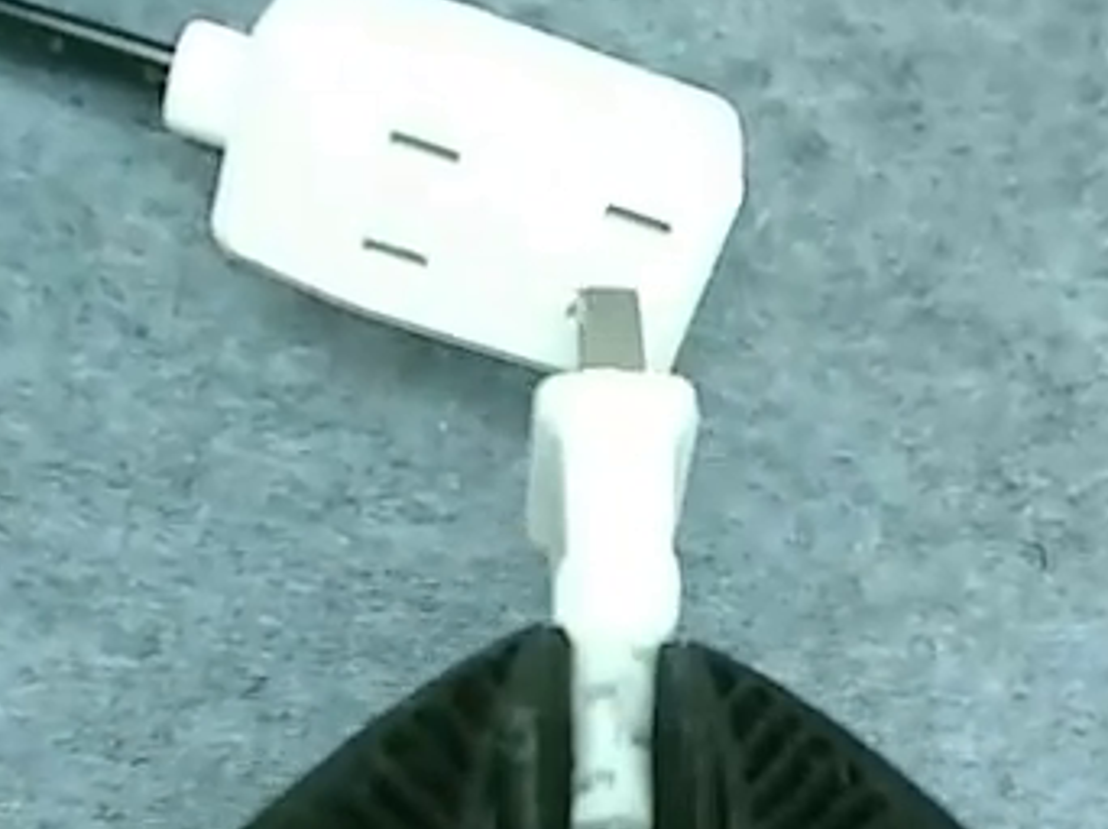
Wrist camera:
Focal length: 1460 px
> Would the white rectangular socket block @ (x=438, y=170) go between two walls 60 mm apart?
yes
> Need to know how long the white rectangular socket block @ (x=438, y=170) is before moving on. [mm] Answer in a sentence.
The physical length of the white rectangular socket block @ (x=438, y=170) comes to roughly 55 mm.
